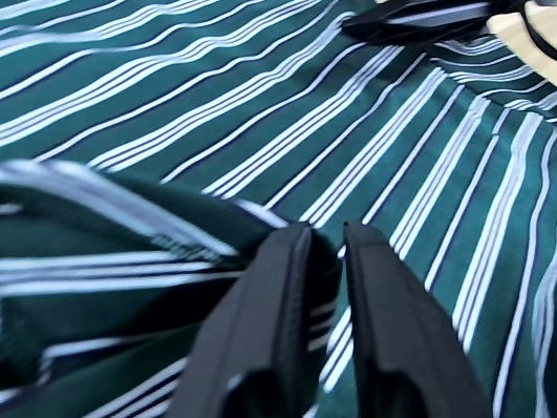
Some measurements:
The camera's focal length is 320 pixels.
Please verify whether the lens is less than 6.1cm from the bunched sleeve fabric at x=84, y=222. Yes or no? no
